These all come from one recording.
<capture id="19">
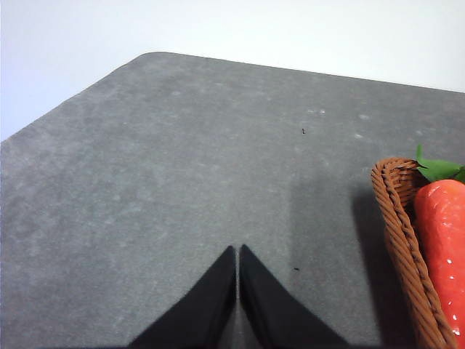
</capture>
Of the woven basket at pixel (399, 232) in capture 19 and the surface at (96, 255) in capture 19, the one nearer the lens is the woven basket at pixel (399, 232) in capture 19.
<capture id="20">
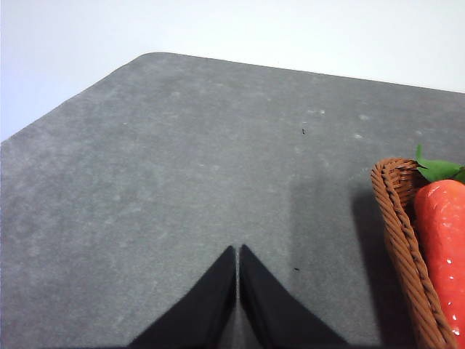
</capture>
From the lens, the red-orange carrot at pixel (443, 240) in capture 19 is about 23.8 centimeters away.
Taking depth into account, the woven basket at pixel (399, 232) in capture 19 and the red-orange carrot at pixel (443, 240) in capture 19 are 4.3 centimeters apart.
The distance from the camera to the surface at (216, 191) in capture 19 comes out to 34.5 centimeters.
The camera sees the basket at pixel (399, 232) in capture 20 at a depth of 22.3 centimeters.
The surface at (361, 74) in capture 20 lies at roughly 69.9 centimeters from the camera.
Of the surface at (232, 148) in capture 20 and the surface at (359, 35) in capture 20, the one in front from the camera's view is the surface at (232, 148) in capture 20.
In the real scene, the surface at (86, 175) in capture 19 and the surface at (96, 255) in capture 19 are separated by 11.5 centimeters, point to point.
